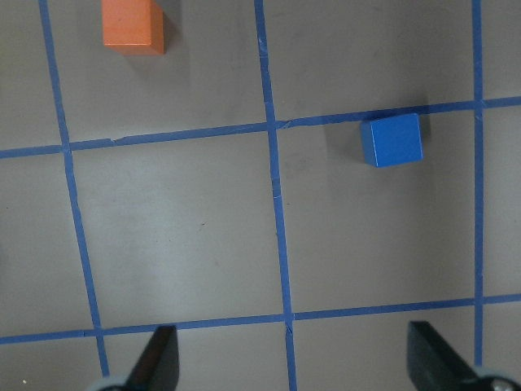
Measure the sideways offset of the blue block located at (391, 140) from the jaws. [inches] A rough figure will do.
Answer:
Right by 5 in.
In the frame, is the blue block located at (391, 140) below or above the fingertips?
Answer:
Above.
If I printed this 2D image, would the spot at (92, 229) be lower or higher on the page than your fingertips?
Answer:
Higher.
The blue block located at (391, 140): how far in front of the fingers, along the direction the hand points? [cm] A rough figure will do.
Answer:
Around 24 cm.
